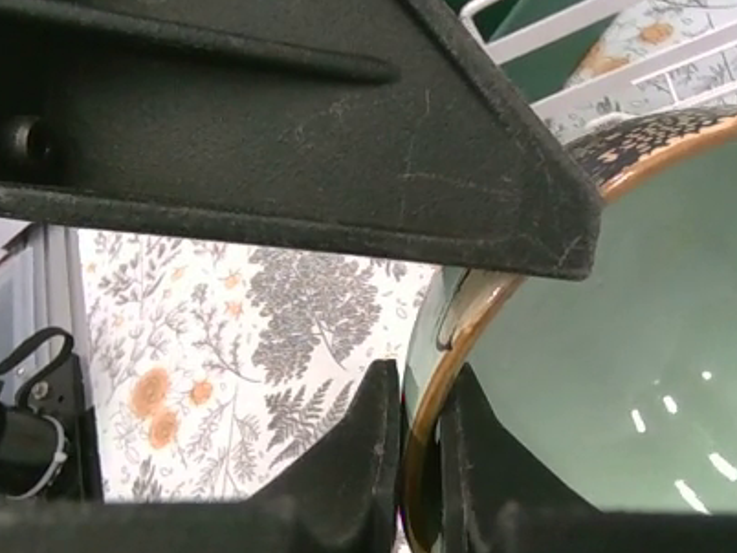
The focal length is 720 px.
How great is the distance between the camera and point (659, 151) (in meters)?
0.11

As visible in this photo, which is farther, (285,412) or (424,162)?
(285,412)

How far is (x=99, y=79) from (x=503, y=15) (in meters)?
0.44

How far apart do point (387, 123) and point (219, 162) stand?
2.2 centimetres

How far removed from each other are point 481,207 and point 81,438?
1.824 ft

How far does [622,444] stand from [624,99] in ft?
1.08

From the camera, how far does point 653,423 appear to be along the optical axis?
0.605 ft

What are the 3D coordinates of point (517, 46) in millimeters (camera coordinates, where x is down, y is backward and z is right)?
(-122, -377, 79)

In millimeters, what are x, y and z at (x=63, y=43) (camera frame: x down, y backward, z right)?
(-29, -92, -37)

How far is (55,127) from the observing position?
95 millimetres

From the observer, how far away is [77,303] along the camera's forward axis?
68.4cm

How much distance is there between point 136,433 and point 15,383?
0.16 meters

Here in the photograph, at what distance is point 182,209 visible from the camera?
0.09 metres

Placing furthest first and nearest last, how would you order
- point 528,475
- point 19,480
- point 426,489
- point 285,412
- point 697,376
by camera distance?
point 19,480 → point 285,412 → point 697,376 → point 426,489 → point 528,475

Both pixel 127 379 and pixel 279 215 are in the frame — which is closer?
pixel 279 215

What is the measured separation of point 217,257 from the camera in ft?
1.98

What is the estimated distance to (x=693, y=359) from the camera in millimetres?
180

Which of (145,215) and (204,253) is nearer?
(145,215)

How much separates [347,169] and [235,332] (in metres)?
0.47

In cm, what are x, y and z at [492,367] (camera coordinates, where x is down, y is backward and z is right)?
(2.1, -16.3, 2.8)

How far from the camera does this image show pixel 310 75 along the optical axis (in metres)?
0.09

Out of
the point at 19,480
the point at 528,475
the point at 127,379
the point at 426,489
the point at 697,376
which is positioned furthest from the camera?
the point at 127,379

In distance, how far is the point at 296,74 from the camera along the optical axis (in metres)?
0.09
